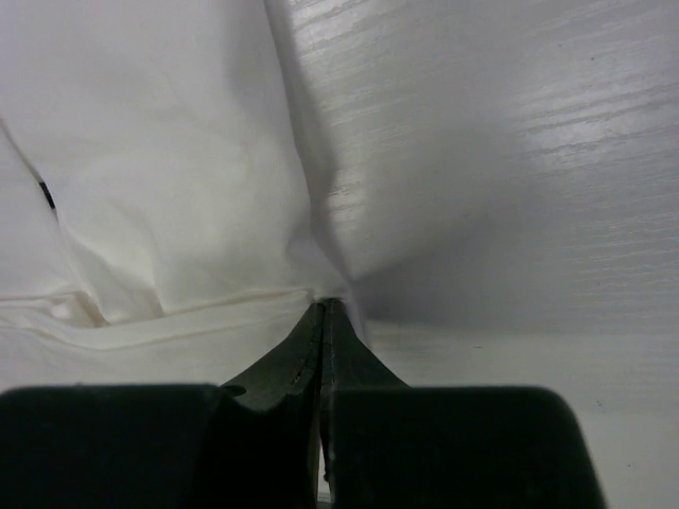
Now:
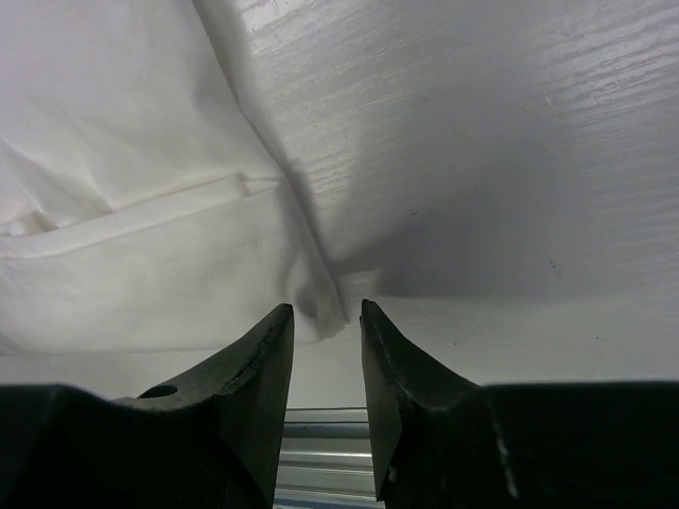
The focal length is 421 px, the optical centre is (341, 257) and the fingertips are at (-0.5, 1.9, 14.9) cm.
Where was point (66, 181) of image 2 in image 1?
[126, 277]
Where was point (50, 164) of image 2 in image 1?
[110, 258]
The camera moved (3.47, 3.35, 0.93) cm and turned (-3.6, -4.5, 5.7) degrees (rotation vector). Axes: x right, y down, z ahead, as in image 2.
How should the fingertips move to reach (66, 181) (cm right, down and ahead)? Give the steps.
Same point in image 1: (126, 277)
Lens distortion: small
With the camera's turn undone = (126, 277) rotated by (3.6, 4.5, -5.7) degrees = (168, 269)
Shift in x = 168 - 66 = 102 px
Pixels from centre = 168 - 341 = -173 px
Depth = (focal length * move right - pixels from centre * move ahead) / shift = (421 * 3.47 - (-173) * 0.93) / 102 = (1460.87 - (-160.89)) / 102 = 1621.76 / 102 = 15.9 cm
Right of the camera ≈ -10.6 cm
Down from the camera ≈ -2.9 cm
Offset = (right, down, depth) - fingertips = (-10.6, -2.9, 15.9) - (-0.5, 1.9, 14.9) = (-10.1, -4.8, 1.0) cm
Is that point where the fingertips would close? no
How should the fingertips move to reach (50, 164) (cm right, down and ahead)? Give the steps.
Same point in image 1: (110, 258)
Lens distortion: small
With the camera's turn undone = (110, 258) rotated by (3.6, 4.5, -5.7) degrees = (151, 253)
Shift in x = 151 - 50 = 101 px
Pixels from centre = 151 - 341 = -190 px
Depth = (focal length * move right - pixels from centre * move ahead) / shift = (421 * 3.47 - (-190) * 0.93) / 101 = (1460.87 - (-176.7)) / 101 = 1637.57 / 101 = 16.2 cm
Right of the camera ≈ -11.4 cm
Down from the camera ≈ -3.6 cm
Offset = (right, down, depth) - fingertips = (-11.4, -3.6, 16.2) - (-0.5, 1.9, 14.9) = (-10.9, -5.5, 1.3) cm
Is that point where the fingertips would close? no
